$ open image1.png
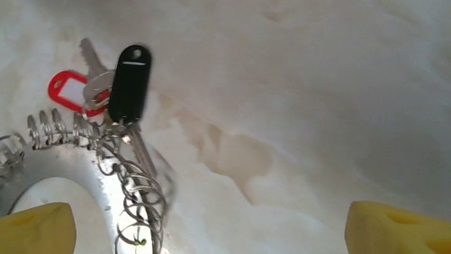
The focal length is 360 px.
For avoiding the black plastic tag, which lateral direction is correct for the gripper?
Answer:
Right
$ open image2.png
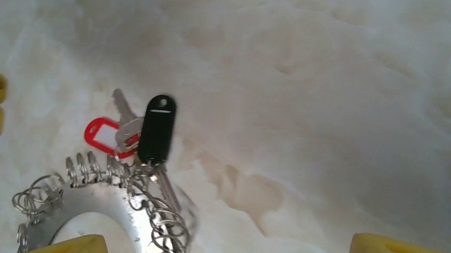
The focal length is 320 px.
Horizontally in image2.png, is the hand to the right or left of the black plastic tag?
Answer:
Right
